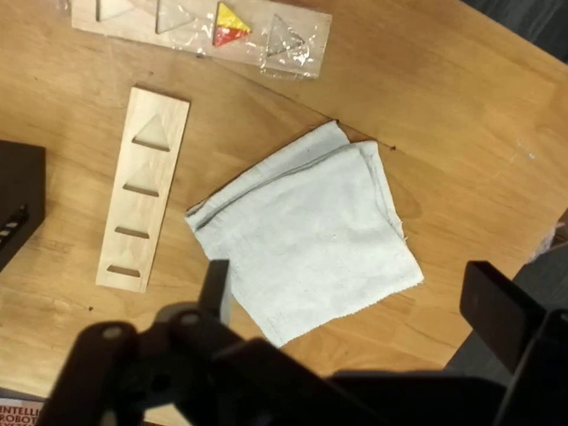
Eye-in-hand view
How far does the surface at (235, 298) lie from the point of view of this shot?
49.9 cm.

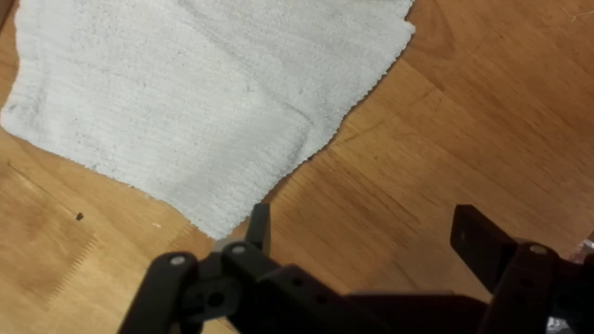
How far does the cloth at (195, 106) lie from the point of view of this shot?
23.7 cm.

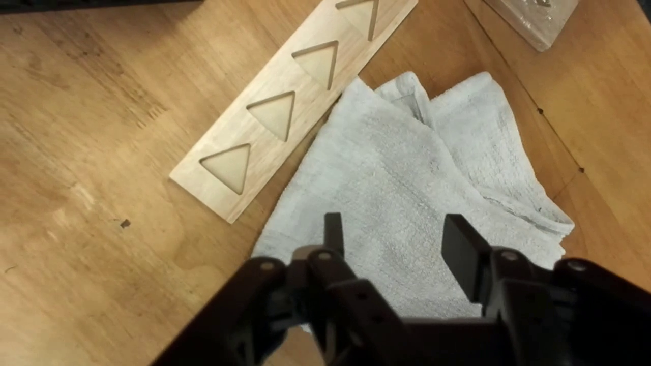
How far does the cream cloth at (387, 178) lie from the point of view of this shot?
29.1 cm.

